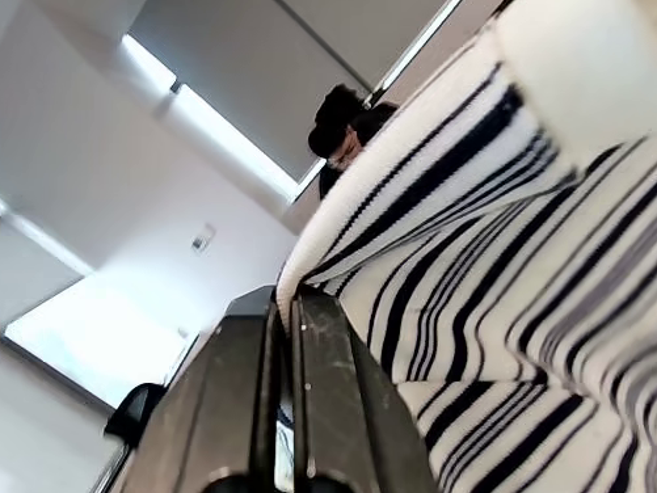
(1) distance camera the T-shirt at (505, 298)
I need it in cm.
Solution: 13.8cm
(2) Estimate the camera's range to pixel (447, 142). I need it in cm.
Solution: 7.3cm
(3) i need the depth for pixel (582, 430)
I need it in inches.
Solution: 5.7in
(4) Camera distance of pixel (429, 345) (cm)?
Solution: 13.8cm
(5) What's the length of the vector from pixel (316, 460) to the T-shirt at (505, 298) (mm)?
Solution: 105mm
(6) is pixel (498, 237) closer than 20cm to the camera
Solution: yes
